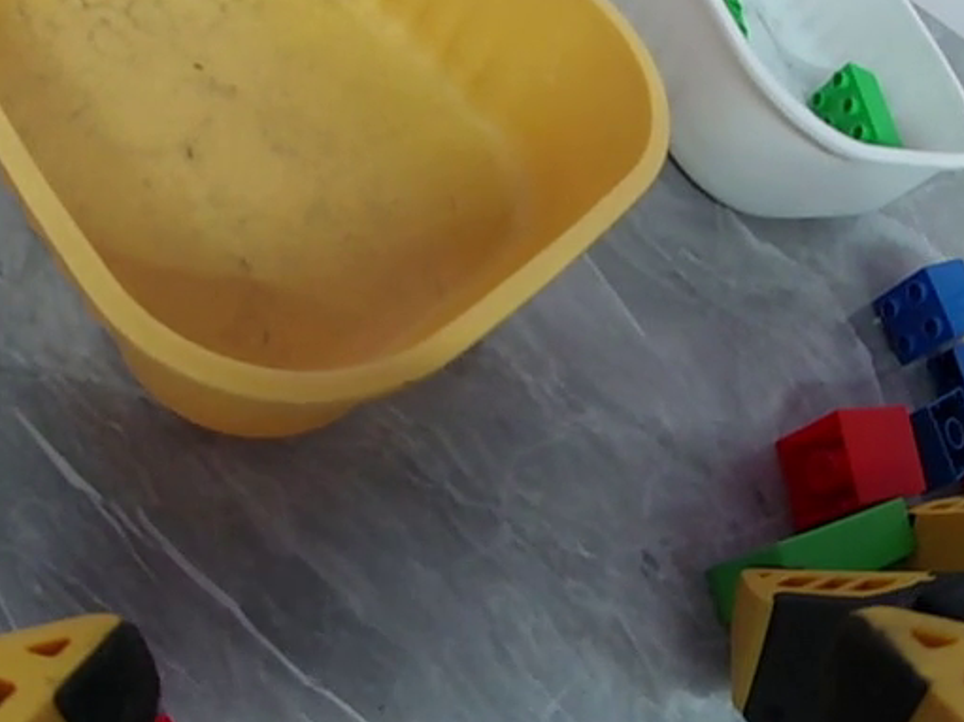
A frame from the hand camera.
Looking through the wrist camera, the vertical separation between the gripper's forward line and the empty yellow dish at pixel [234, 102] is 0.027 meters up.
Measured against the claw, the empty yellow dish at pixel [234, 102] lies left.
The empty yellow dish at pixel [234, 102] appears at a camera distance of 0.226 meters.
